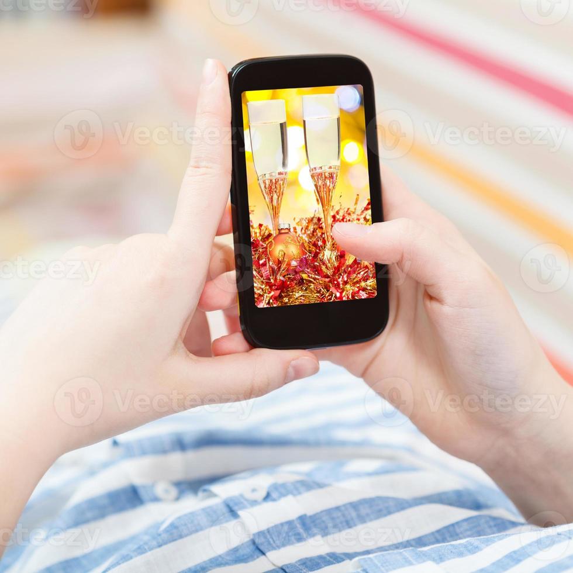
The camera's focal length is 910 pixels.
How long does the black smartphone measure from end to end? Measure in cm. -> I'd say 11.8 cm.
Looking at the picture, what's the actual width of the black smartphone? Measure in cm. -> The black smartphone: about 6.0 cm.
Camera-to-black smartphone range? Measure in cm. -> Around 37.2 cm.
